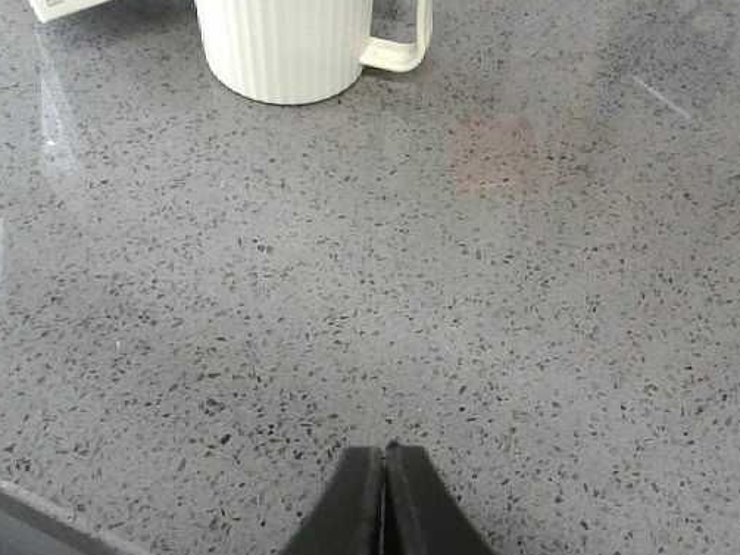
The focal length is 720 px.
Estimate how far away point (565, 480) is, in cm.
23.3
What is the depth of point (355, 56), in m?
0.322
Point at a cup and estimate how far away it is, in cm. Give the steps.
Location: (283, 46)
Endpoints: (203, 46), (427, 46)
Span in the image = 427 − 203 = 224 px
Physical span ≈ 9.8 cm
Distance from the camera = focal length × physical span ÷ span in the image = 720 × 9.8 ÷ 224 = 31.5 cm
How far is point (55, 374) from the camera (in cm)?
24.2
